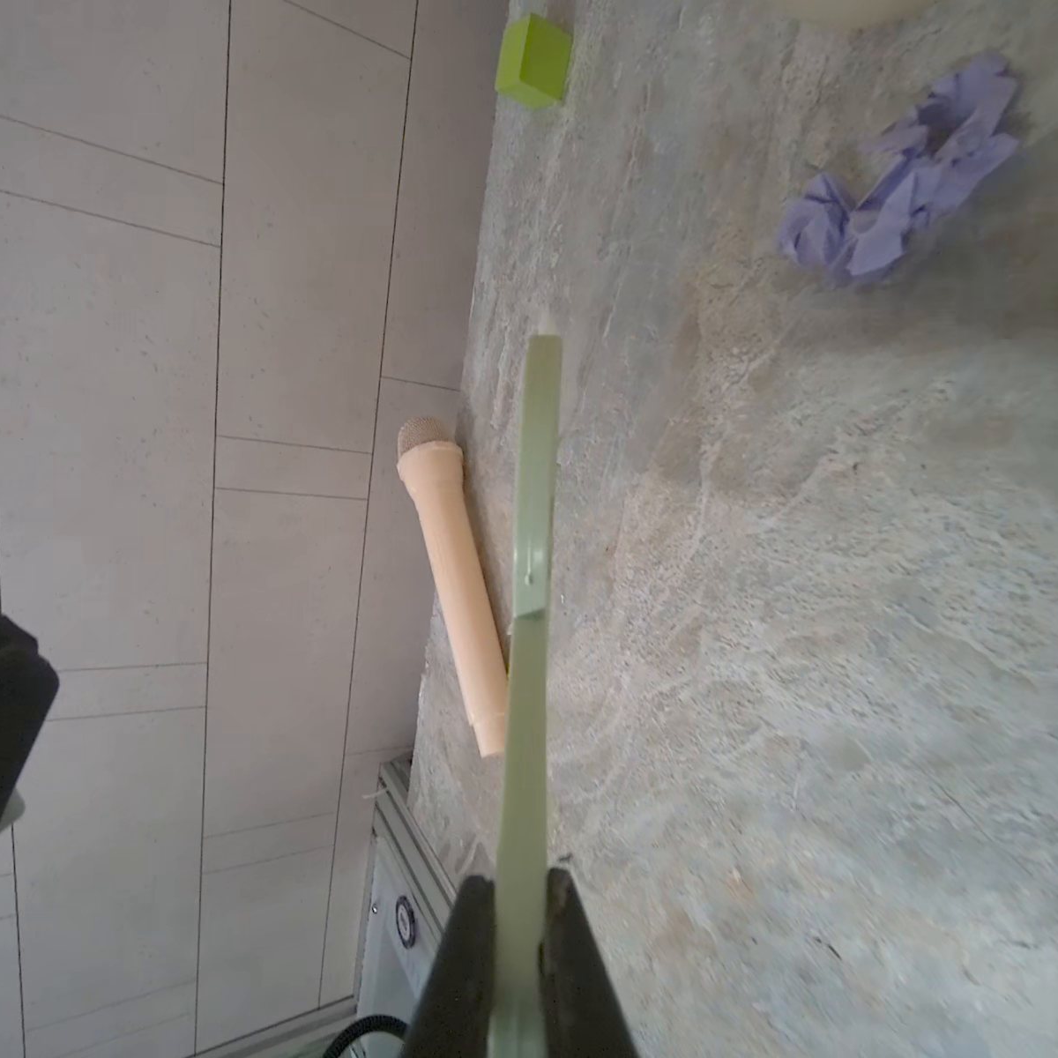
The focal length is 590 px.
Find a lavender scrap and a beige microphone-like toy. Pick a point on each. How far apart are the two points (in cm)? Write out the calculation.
Lavender scrap: pixel (947, 141), depth ≈ 16.9 cm
Beige microphone-like toy: pixel (429, 457), depth ≈ 43.1 cm
Offset in the image plane ≈ 18.4 cm
Depth offset = 43.1 − 16.9 = 26.2 cm
Straight-line distance = √(offset in the image plane² + depth offset²) = √(18.4² + 26.2²) = 32.0 cm
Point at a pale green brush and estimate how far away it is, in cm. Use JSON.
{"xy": [524, 853], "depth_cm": 8.6}
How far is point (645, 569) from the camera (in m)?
0.29
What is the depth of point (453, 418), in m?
0.54
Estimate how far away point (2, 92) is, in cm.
35.1
